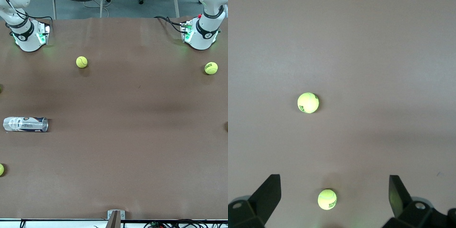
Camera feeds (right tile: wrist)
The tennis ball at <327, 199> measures 7.0 centimetres across.
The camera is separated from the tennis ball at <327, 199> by 65.0 centimetres.
